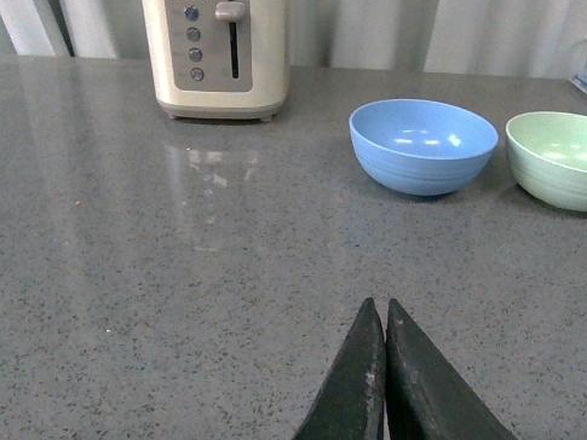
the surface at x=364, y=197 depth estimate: 43.1 cm
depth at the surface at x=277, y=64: 53.2 cm
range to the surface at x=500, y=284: 33.3 cm
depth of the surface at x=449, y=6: 70.7 cm
